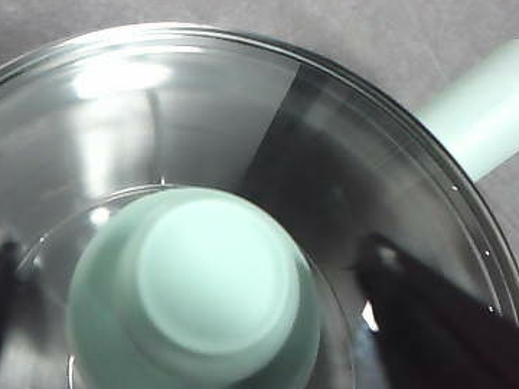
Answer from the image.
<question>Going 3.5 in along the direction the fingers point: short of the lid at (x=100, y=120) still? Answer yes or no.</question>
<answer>No.</answer>
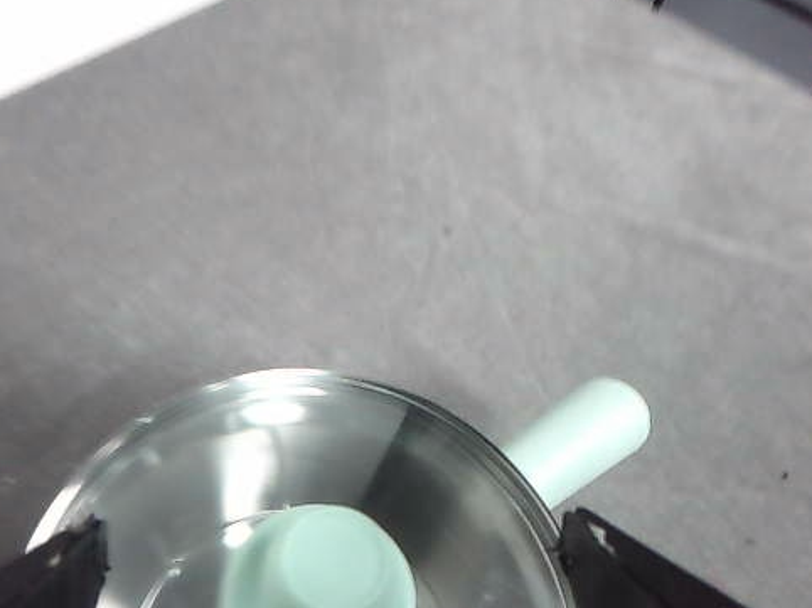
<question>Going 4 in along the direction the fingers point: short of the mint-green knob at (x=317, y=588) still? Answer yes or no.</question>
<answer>No.</answer>
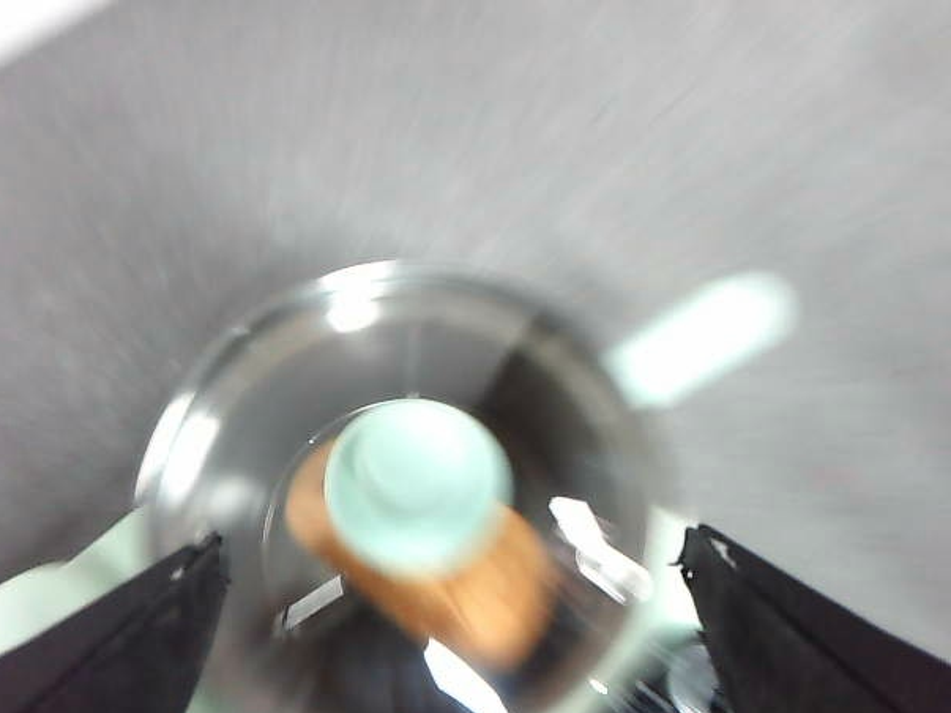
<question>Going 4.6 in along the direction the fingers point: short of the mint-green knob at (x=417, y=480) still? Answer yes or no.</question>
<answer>No.</answer>
